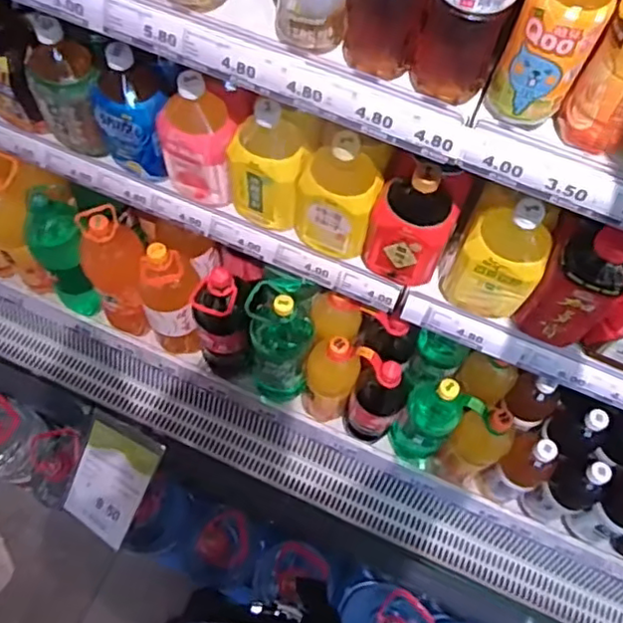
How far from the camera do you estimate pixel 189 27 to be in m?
0.587

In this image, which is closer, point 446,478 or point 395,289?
point 395,289

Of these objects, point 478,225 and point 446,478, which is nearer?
point 478,225

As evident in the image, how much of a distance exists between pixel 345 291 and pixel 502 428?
29.8cm

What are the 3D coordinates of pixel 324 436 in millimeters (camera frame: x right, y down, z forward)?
(25, 233, 1159)

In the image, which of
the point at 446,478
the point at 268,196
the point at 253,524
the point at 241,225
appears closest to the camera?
the point at 268,196

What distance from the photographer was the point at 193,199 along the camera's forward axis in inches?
34.10

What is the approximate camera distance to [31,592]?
4.245 ft

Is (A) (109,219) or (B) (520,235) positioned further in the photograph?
(A) (109,219)

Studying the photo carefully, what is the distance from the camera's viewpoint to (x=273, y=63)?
1.882 feet

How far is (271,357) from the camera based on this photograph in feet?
3.321

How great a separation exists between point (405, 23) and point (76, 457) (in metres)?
0.987

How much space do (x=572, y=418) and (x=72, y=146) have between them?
0.854 metres

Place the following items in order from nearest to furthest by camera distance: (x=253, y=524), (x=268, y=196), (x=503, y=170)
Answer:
(x=503, y=170), (x=268, y=196), (x=253, y=524)

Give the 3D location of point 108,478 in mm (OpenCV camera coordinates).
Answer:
(-363, 299, 1114)

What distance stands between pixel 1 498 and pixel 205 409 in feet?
1.846

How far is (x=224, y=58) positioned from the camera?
23.23 inches

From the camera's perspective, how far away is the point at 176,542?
1243 mm

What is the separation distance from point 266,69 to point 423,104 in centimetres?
15.1

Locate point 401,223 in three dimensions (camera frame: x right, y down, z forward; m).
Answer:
(0.103, -0.101, 0.714)

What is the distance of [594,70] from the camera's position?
483mm

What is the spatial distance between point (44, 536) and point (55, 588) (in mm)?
109

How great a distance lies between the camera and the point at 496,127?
0.547 metres
